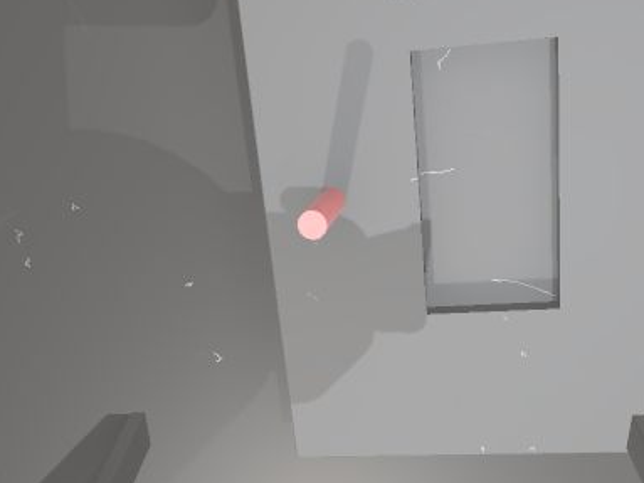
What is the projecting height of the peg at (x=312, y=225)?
3.7 cm.

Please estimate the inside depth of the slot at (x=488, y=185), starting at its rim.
0.8 cm.

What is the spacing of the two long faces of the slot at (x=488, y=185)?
4.3 cm.

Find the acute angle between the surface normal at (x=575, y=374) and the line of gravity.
0°.

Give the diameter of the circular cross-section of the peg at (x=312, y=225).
0.8 cm.

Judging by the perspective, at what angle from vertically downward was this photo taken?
17°.

